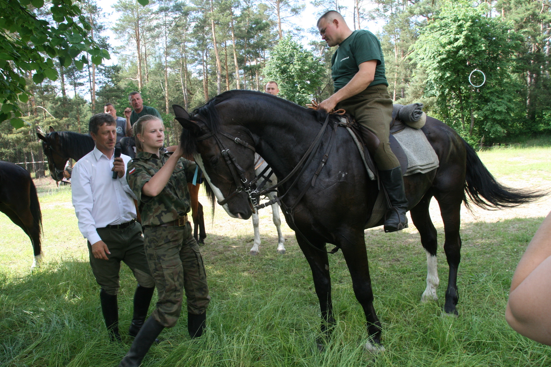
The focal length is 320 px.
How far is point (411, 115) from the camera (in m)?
3.402
